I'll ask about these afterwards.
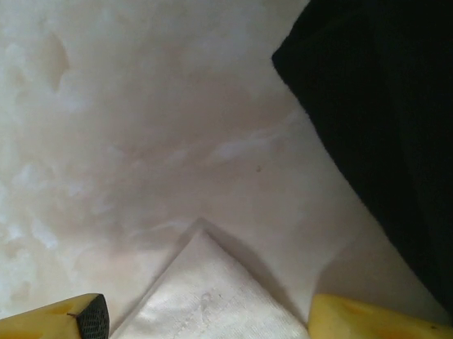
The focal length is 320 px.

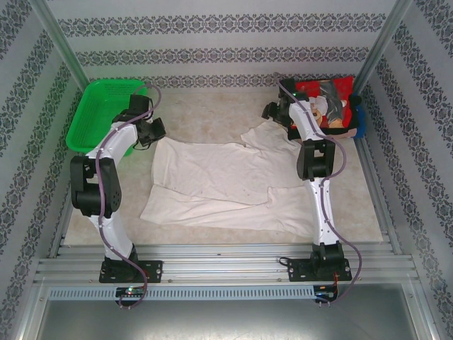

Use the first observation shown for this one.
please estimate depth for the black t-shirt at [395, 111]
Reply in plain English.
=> The z-distance from the camera to the black t-shirt at [395, 111] is 5.9 centimetres.
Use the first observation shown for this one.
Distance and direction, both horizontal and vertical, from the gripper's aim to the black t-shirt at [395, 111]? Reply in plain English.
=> Getting the TCP in line with the black t-shirt at [395, 111] takes 3.4 centimetres to the right and 6.0 centimetres up.
